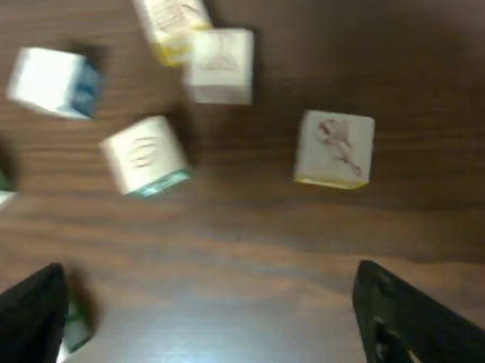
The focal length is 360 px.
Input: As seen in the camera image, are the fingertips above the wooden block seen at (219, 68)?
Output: No.
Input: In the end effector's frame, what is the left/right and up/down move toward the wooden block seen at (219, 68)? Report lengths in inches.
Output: Just 0.3 in to the right and 1.6 in up.
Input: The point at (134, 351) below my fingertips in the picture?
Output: Yes.
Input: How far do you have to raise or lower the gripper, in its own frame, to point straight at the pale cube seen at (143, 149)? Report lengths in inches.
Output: Shift 0.2 in up to line up.
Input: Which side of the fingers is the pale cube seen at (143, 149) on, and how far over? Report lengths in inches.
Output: 1.2 in to the left, more or less.
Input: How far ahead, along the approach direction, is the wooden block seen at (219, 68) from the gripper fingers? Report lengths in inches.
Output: 4.2 in from the fingertips.
